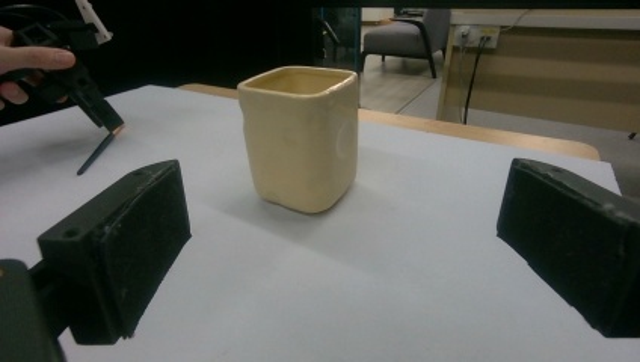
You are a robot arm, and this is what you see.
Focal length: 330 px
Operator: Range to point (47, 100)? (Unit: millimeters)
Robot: 409 millimeters
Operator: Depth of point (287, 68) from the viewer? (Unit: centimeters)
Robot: 31.1 centimeters
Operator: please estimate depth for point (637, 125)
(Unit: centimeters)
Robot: 123.8 centimeters
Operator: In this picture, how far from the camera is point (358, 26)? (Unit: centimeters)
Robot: 206.0 centimeters
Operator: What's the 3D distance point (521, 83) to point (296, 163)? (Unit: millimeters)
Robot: 1463 millimeters
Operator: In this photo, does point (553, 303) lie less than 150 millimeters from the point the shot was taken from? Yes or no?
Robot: no
